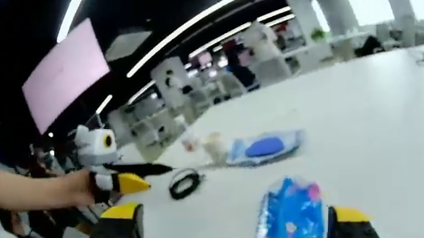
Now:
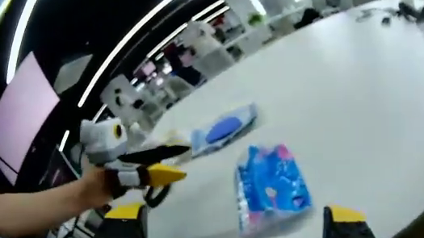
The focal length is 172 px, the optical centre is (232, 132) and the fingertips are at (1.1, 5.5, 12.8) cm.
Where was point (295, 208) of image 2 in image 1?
out of view
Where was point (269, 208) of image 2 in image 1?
out of view
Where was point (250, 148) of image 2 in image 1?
[285, 180]
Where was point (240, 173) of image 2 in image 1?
[268, 199]
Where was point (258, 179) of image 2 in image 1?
[284, 211]
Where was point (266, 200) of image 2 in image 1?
[283, 234]
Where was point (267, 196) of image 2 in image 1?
[286, 230]
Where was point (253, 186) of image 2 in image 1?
[277, 217]
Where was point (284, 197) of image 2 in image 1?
[301, 235]
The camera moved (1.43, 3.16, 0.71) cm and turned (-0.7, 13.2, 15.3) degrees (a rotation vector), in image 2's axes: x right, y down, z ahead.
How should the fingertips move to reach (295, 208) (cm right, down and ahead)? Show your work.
Same point in image 1: out of view, so can't triangulate
Depth by eye ~ 18.9 cm
Right of the camera ~ 7.7 cm
Down from the camera ~ 9.5 cm
From the fingertips = (right, down, depth) - fingertips = (7.7, 9.5, 18.9) - (1.1, 5.5, 12.8) = (6.6, 4.0, 6.1) cm
If I closed now, would that point be between the fingertips? no
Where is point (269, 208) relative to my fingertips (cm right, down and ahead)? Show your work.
Same point in image 1: out of view, so can't triangulate
Depth by eye ~ 18.2 cm
Right of the camera ~ 4.2 cm
Down from the camera ~ 8.8 cm
From the fingertips = (right, down, depth) - fingertips = (4.2, 8.8, 18.2) - (1.1, 5.5, 12.8) = (3.1, 3.3, 5.4) cm
If I closed now, would that point be between the fingertips? no
